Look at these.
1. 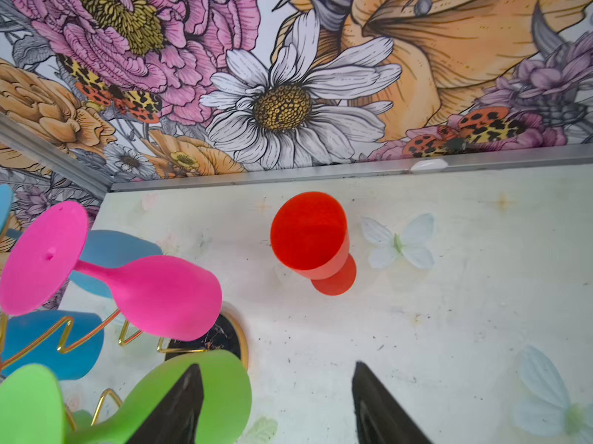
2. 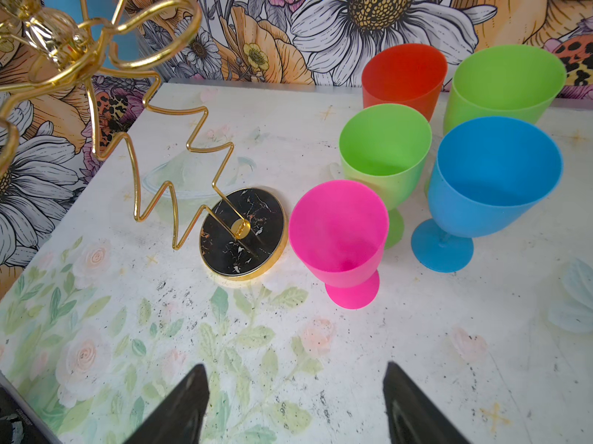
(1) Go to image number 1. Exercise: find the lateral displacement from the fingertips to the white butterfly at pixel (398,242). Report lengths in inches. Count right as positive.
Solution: 7.5
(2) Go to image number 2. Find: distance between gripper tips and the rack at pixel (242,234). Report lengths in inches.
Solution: 12.9
